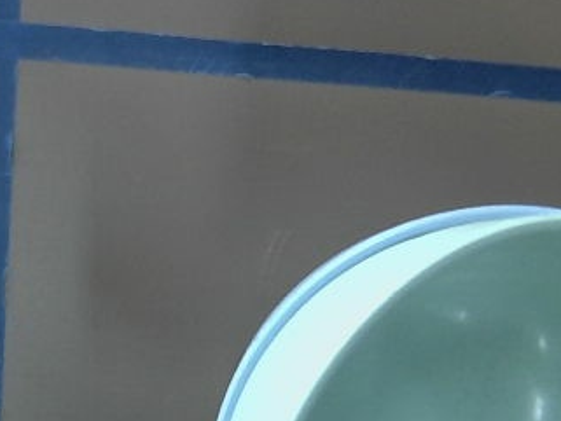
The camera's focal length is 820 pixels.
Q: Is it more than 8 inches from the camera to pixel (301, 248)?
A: yep
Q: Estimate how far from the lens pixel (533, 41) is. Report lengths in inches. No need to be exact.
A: The camera is 10 inches from pixel (533, 41).
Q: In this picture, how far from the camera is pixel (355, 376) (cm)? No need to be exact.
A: Pixel (355, 376) sits about 21 centimetres away.
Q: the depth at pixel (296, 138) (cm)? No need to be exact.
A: Roughly 25 centimetres.
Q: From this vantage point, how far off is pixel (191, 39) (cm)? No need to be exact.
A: Its depth is about 24 centimetres.
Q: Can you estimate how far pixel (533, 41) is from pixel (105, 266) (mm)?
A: 147 millimetres
